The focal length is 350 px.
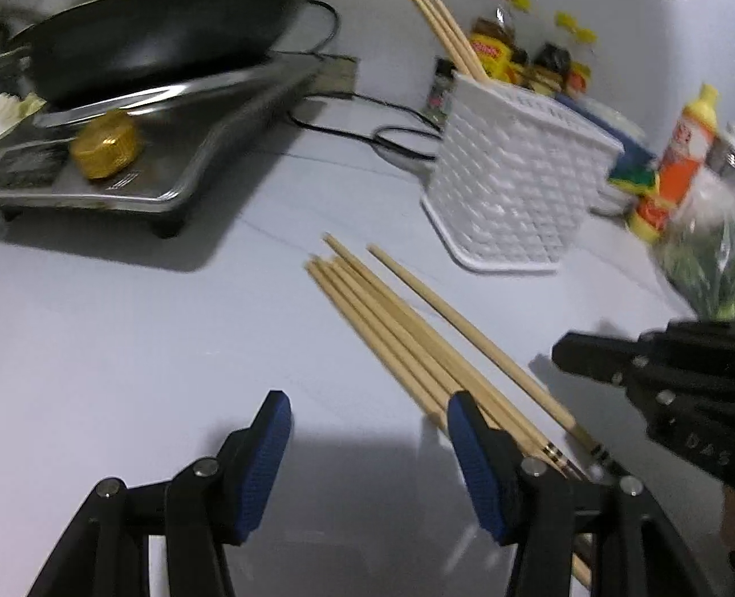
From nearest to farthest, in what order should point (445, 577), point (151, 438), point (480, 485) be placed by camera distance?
point (480, 485), point (445, 577), point (151, 438)

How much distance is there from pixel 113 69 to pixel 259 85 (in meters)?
0.121

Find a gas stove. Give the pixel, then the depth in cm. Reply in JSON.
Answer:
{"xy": [143, 170], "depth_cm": 14.5}

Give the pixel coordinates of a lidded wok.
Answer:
(161, 33)

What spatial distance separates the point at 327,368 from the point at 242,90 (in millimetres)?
216

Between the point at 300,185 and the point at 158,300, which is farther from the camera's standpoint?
the point at 300,185

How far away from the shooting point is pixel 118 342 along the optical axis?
0.152m

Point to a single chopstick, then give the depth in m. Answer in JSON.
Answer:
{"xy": [457, 319], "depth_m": 0.197}

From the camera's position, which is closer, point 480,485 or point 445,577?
point 480,485

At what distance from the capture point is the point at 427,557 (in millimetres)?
108

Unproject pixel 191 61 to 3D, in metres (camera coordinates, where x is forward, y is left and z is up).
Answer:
(0.198, 0.134, 0.182)

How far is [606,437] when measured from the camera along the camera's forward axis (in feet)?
0.506

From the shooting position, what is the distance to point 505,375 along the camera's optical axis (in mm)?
177

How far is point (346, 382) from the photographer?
0.161m

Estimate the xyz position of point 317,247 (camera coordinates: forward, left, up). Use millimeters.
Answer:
(226, 32, 33)

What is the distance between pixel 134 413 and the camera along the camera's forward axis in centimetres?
12.9

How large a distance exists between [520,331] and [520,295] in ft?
0.114

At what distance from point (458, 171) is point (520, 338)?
0.119 meters

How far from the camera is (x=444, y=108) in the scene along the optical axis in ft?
1.461

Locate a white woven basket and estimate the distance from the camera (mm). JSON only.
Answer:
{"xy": [514, 182], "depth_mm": 183}

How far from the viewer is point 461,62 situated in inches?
7.67
